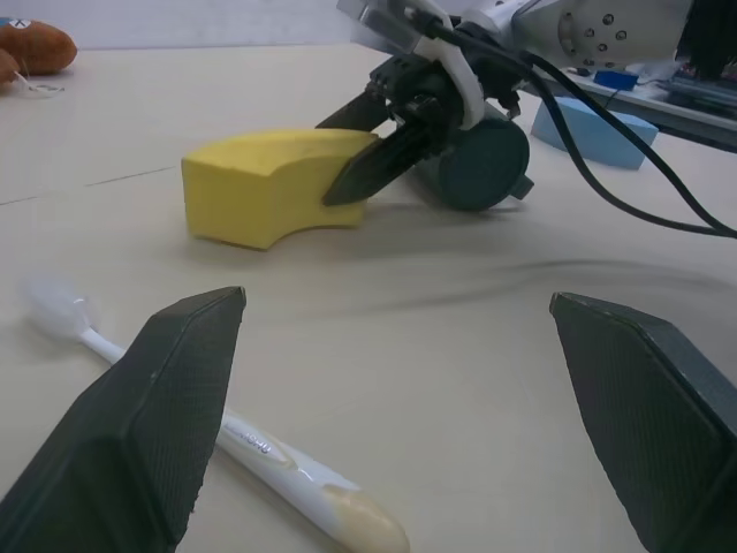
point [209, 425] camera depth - 8.0 cm.
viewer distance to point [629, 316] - 7.9 cm.
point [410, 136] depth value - 29.2 cm.
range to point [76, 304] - 21.9 cm.
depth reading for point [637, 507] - 6.9 cm.
